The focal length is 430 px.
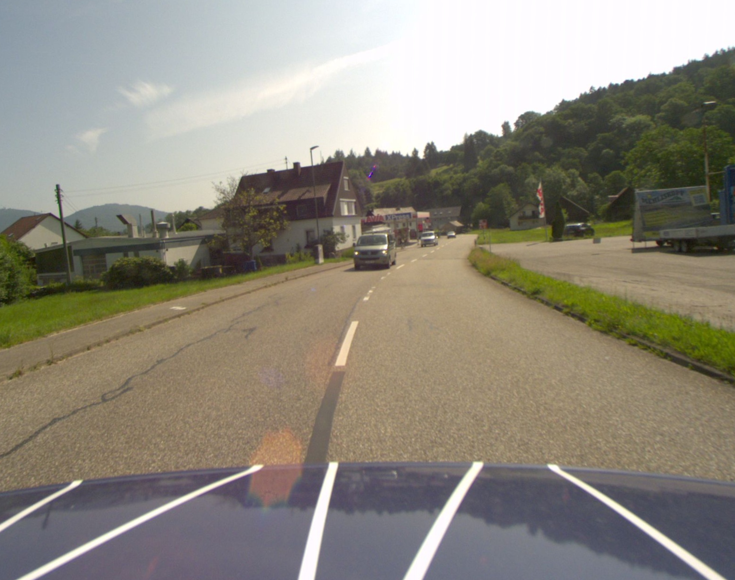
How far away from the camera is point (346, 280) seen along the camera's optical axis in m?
17.7

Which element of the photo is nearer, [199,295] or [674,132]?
[199,295]

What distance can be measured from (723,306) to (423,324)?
5.94 metres

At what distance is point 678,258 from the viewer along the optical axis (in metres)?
17.9

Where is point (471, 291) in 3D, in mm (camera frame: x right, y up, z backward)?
(3028, -13, -13146)

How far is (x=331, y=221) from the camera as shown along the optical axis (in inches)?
1693

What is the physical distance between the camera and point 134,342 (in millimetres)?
7751

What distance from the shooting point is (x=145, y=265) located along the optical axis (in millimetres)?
35730

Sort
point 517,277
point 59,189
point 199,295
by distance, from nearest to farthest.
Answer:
point 199,295 → point 517,277 → point 59,189

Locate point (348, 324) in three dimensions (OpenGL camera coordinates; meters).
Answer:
(-0.43, -0.68, -8.69)

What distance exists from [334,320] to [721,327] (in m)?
6.69

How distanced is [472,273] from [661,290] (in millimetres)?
8211

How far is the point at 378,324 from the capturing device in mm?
8683

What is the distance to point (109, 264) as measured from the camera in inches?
1713

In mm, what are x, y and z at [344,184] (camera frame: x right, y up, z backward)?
(-2703, 11707, -46208)

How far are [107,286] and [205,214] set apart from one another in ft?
133

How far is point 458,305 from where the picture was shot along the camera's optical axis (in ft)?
35.4

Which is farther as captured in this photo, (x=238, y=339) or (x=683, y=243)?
(x=683, y=243)

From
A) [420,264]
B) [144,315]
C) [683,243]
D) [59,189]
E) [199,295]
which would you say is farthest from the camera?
[59,189]

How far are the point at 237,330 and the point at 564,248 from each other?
1006 inches

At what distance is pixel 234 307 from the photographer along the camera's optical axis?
11.6 meters

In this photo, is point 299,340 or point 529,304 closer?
point 299,340

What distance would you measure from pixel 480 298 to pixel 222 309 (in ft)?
22.7
